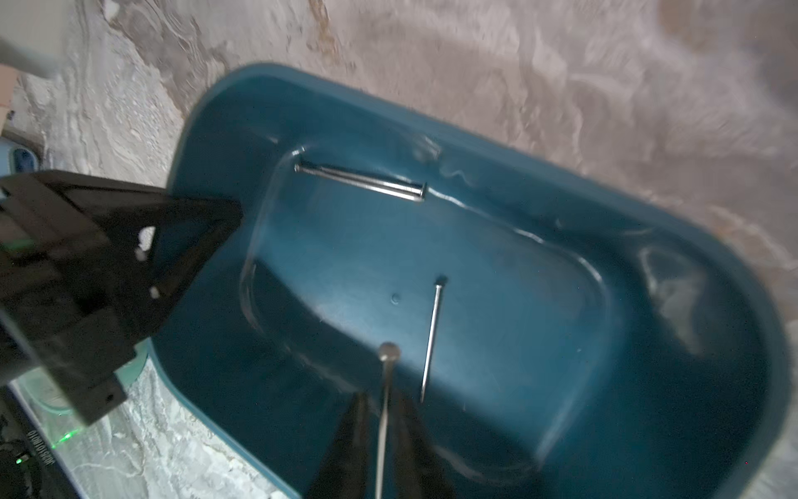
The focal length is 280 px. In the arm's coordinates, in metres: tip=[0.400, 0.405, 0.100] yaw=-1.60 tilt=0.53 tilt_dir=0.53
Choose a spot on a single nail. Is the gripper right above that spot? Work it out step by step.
Single nail: pixel (432, 338)
Going straight down, the gripper lands at: (427, 334)
Error right in the picture ≈ 0.002 m
Error up in the picture ≈ -0.002 m
Picture right, in the arm's axes = (cos(yaw), sin(yaw)) = (cos(-1.60), sin(-1.60)) = (-0.029, -1.000)
Picture up, in the arm's axes = (-sin(yaw), cos(yaw)) = (1.000, -0.029)
Move = error right × picture right + error up × picture up = 0.002 × (-0.029, -1.000) + (-0.002) × (1.000, -0.029) = (-0.002, -0.002) m
Target = tip + move = (0.400, 0.405) + (-0.002, -0.002) = (0.398, 0.403) m
Length of the move = √((-0.002)² + (-0.002)²) = 0.003 m
Lined up (within 0.02 m)? 0.003 < 0.02, so yes
